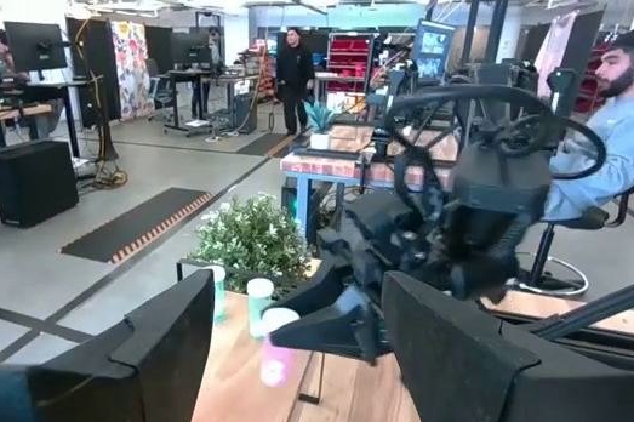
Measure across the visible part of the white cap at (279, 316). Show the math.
Physical size ≈ 2.6 cm
Edges: (263, 324), (292, 310)
Apparent size = √((292 − 263)² + (324 − 310)²) = 32 px
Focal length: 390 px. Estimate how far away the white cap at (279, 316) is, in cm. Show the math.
Depth = focal length × physical size / apparent size = 390 × 2.6 / 32 = 31.7 cm
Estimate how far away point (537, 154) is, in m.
0.274
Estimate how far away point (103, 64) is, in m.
4.613
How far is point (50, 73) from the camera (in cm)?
392.5
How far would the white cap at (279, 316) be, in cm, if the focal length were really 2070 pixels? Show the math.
Depth = focal length × physical size / apparent size = 2070 × 2.6 / 32 = 168.2 cm
